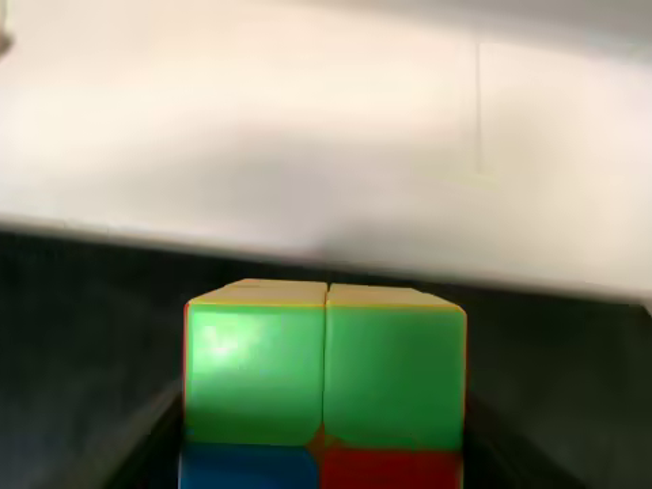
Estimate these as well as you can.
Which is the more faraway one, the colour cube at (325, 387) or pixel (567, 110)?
pixel (567, 110)

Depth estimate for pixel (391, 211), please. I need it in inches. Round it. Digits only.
8

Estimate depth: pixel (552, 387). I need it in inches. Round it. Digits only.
11

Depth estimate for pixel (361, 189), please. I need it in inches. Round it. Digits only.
8

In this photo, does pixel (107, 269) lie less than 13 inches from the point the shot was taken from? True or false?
True.

